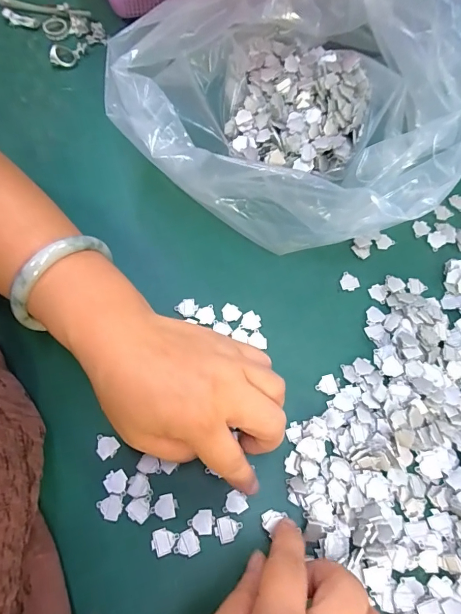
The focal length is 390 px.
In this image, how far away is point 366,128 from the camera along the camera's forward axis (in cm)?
33.4

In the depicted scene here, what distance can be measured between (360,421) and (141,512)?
154 millimetres

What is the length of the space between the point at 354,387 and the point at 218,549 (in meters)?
0.139

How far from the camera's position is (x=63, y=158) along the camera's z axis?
1.130 feet

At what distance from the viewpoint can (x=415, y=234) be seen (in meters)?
0.336

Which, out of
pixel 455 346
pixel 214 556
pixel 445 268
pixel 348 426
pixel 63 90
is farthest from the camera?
pixel 63 90

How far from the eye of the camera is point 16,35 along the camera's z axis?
0.400m

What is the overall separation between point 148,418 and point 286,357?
12.0cm

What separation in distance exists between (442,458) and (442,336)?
86 mm

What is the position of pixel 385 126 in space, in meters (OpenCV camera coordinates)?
(0.130, -0.150, 0.334)

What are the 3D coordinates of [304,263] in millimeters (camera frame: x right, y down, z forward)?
(60, -35, 318)

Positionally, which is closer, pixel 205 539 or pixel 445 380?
pixel 205 539

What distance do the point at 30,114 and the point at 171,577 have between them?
15.41 inches

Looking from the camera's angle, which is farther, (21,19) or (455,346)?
(21,19)

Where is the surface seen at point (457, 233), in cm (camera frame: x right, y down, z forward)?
(19.1, -6.2, 33.4)

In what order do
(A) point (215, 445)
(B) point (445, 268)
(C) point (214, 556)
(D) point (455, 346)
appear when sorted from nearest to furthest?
1. (A) point (215, 445)
2. (C) point (214, 556)
3. (D) point (455, 346)
4. (B) point (445, 268)

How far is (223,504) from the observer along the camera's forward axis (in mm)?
244

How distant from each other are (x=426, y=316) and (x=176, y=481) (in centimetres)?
21.4

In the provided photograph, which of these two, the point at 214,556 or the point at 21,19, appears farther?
the point at 21,19

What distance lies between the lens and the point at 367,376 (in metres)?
0.279

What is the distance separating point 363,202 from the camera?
292 mm

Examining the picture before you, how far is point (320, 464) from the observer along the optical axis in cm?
25.4

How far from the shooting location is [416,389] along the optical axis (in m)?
0.269
